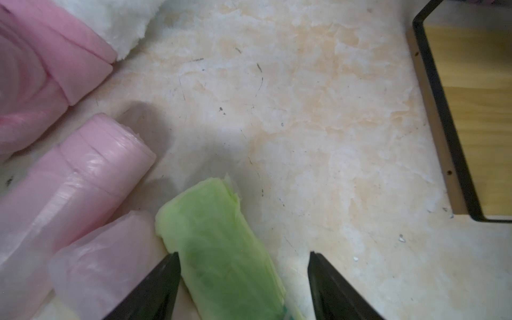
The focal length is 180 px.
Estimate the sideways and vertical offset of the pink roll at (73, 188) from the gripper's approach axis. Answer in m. You'd move 0.110 m left and 0.023 m up.
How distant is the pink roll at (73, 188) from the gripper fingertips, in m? That's about 0.116 m.
